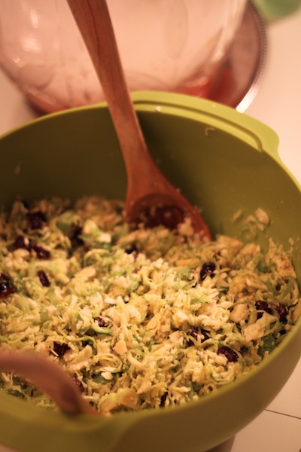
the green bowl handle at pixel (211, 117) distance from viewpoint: 22.0 inches
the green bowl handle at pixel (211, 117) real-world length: 4.7 inches
